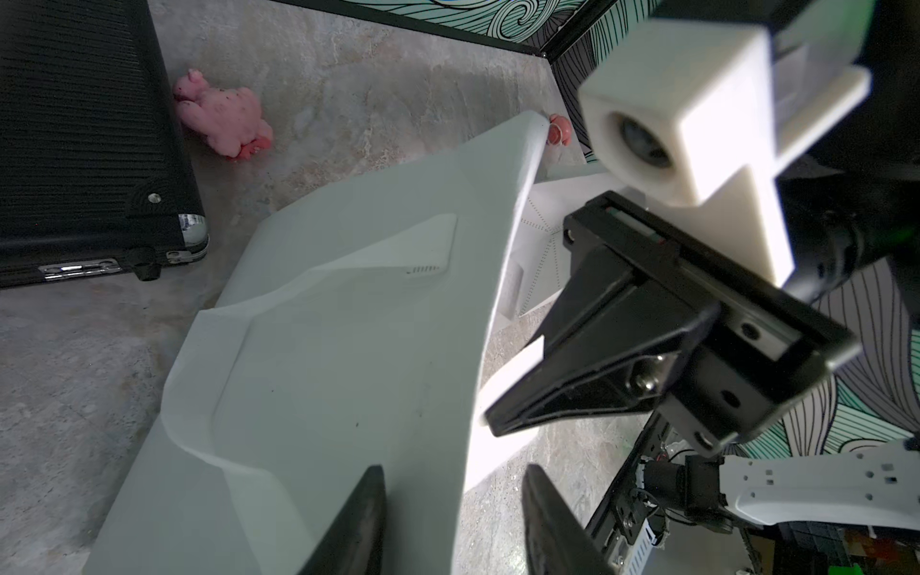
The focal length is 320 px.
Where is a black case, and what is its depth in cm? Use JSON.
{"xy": [100, 202], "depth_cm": 19.2}
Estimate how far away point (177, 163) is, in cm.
21.8
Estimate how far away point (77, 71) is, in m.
0.20
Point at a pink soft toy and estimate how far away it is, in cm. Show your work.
Location: (222, 114)
Endpoints: (204, 136), (245, 87)
Size in the image = √((245 − 204)² + (136 − 87)²) = 64 px
Real size ≈ 5.5 cm
Depth = focal length × real size / size in the image = 320 × 5.5 / 64 = 27.5 cm
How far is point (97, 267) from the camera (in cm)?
20.8
